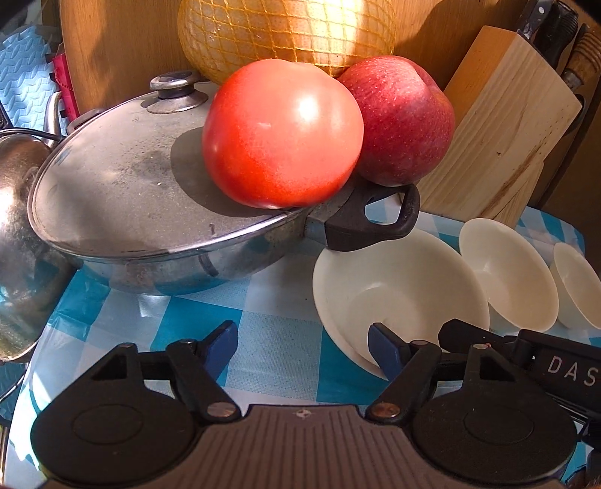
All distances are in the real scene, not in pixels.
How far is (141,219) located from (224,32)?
0.377 feet

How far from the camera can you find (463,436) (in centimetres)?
4.6

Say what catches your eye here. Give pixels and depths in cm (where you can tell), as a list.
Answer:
- apple [402, 117]: 12.0 cm
- lidded steel pan [150, 203]: 11.9 cm
- tomato [281, 135]: 8.8 cm
- black handle [371, 217]
- knife block [499, 124]: 18.6 cm

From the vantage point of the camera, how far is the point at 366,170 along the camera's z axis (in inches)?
5.83

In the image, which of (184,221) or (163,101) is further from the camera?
(163,101)

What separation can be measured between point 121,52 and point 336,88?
1.174ft

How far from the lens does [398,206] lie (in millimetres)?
281

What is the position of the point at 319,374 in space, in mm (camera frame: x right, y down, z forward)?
(10, 71, 165)

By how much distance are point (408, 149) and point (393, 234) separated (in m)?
0.047

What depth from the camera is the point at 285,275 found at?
8.26 inches

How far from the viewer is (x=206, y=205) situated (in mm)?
124

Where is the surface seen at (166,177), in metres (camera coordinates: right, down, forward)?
(-0.069, -0.042, 0.126)

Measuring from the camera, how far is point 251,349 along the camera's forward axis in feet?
0.562

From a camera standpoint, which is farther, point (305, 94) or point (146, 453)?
point (305, 94)

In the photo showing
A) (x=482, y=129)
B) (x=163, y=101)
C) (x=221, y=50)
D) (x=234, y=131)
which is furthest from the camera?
(x=482, y=129)

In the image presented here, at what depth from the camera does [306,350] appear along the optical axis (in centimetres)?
17.5

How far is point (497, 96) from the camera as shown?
16.7cm

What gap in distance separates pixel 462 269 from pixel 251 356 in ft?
0.503
